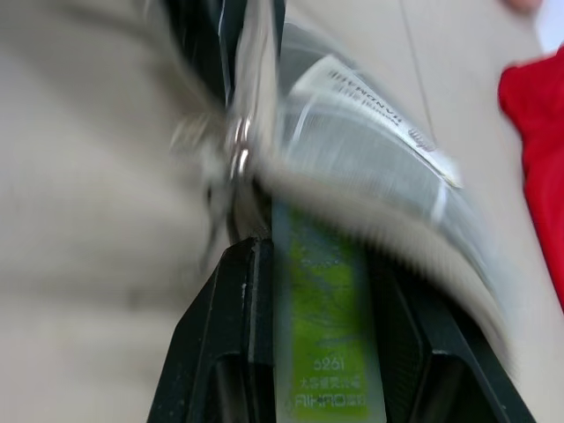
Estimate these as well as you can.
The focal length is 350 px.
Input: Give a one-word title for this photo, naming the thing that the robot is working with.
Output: Pouch
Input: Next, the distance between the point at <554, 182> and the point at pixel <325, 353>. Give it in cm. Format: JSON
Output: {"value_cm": 44.8}
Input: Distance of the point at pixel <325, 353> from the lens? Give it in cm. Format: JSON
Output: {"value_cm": 7.9}
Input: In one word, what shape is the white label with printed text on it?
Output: rectangular
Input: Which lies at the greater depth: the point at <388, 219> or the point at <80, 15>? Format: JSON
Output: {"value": "point at <80, 15>"}
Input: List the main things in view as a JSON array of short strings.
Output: ["black gripper fingers", "grey pouch with beige trim", "white printed label", "green strip with printed text", "red item", "pale surface"]
